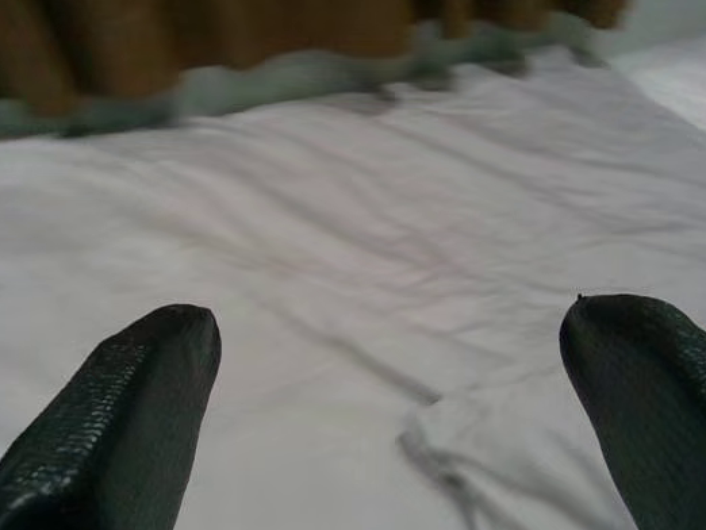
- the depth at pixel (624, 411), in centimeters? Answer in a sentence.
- It's roughly 8.1cm from the lens.
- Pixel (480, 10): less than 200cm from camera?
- yes
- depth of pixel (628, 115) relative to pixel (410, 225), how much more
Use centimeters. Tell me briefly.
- 17.0cm behind.
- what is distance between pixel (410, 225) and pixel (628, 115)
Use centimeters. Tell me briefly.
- Straight line: 44.0cm.
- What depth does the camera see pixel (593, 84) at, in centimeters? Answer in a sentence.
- It's about 92.8cm away.
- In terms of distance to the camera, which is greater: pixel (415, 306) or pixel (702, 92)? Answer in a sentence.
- Pixel (702, 92) lies farther out.
